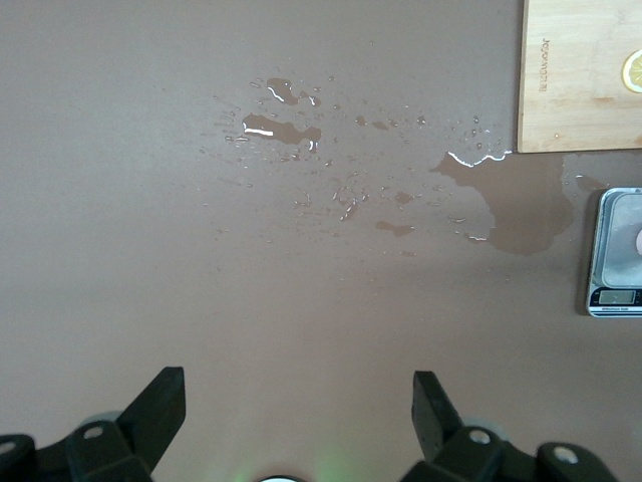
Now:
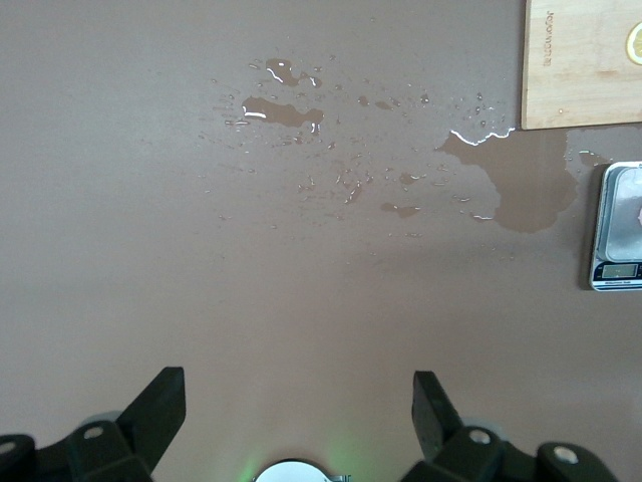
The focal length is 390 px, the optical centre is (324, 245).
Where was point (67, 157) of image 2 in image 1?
[73, 167]
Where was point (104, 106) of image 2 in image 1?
[110, 120]
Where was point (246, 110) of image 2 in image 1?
[246, 127]
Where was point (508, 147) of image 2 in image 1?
[504, 169]
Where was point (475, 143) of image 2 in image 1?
[471, 164]
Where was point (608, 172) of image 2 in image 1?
[604, 197]
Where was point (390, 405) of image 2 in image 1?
[381, 424]
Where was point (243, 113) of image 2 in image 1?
[243, 130]
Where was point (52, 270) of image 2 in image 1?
[53, 276]
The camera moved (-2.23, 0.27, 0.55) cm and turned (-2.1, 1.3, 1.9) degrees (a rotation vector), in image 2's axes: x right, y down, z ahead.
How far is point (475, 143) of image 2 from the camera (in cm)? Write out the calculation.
Match in image 1: (471, 164)
Lens distortion: small
With the camera's turn undone = (471, 164) rotated by (2.1, -1.3, -1.9) degrees = (459, 145)
Shift in x = 459 − 475 = -16 px
Pixels from centre = 459 − 324 = 135 px
Depth = (focal length × move right − pixels from centre × move ahead) / shift = (390 × (-2.23) − 135 × 0.55) / (-16) = (-869.7 − 74.25) / (-16) = -943.95 / (-16) = 59.0 cm
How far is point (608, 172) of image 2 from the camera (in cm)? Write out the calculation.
Match in image 1: (604, 197)
Lens distortion: small
With the camera's turn undone = (604, 197) rotated by (2.1, -1.3, -1.9) degrees = (590, 174)
Shift in x = 590 − 608 = -18 px
Pixels from centre = 590 − 324 = 266 px
Depth = (focal length × move right − pixels from centre × move ahead) / shift = (390 × (-2.23) − 266 × 0.55) / (-18) = (-869.7 − 146.3) / (-18) = -1016 / (-18) = 56.4 cm
